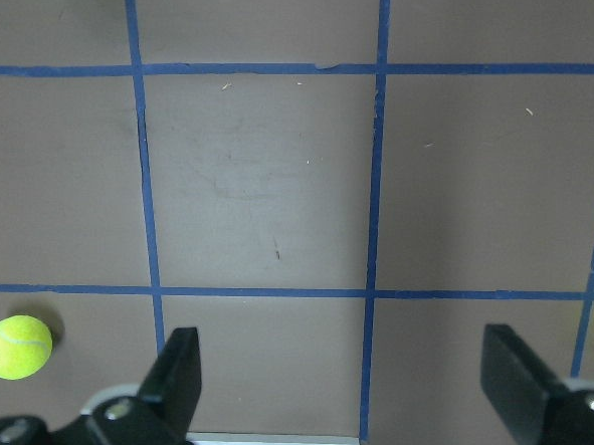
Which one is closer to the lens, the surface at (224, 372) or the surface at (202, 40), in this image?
the surface at (202, 40)

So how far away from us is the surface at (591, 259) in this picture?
49.5 cm

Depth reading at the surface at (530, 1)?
42.8 cm

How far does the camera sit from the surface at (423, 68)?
45.0 cm

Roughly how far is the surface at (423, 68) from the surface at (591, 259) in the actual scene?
27.3 cm

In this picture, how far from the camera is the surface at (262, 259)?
51.4 cm

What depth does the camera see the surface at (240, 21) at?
44.6 cm

